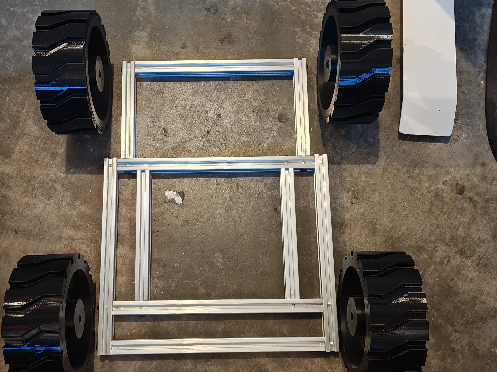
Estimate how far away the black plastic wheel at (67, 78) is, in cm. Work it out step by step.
Opposite edges: (71, 10), (71, 133)
Real size ~ 18.2 cm
Size in pixels = 133 - 10 = 123 px
Focal length ~ 510 px
Depth = focal length * real size / size in pixels = 510 * 18.2 / 123 = 75.5 cm
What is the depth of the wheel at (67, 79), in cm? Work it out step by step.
Opposite edges: (72, 10), (72, 132)
Real size ~ 18.2 cm
Size in pixels = 132 - 10 = 122 px
Depth = focal length * real size / size in pixels = 510 * 18.2 / 122 = 76.1 cm
